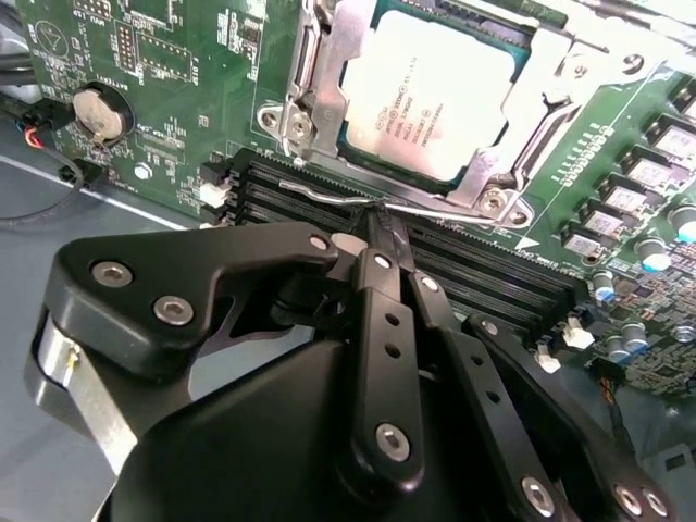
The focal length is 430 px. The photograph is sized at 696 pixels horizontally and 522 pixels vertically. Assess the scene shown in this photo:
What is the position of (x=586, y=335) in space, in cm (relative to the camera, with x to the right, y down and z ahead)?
(9.0, 2.9, 16.1)

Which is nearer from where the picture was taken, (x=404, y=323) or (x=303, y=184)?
(x=404, y=323)

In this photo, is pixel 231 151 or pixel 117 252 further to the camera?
pixel 231 151

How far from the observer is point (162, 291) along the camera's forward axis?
0.251 ft

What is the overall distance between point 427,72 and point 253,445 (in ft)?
0.344

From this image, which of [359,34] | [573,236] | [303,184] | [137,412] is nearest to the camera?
[137,412]

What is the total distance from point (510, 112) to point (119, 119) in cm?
14.1

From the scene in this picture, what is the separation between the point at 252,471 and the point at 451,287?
136 mm

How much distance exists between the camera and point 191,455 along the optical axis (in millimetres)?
58

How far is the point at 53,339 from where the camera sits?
0.245 ft

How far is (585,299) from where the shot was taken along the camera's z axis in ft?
0.518

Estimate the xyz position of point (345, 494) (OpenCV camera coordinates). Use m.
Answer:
(0.000, 0.035, 0.063)

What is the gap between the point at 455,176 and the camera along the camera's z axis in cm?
14.2

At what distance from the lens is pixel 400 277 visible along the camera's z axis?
0.129 metres

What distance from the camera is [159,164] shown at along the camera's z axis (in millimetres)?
183

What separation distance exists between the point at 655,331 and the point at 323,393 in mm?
160

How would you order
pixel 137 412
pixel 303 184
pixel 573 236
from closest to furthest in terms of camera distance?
pixel 137 412
pixel 573 236
pixel 303 184

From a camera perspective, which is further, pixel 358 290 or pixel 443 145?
pixel 443 145

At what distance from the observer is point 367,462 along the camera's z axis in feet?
0.202

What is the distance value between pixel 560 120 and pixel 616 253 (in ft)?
0.196

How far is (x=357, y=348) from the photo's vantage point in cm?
8.5

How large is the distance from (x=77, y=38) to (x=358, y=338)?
0.495ft

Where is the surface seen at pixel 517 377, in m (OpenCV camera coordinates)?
(0.043, 0.030, 0.107)
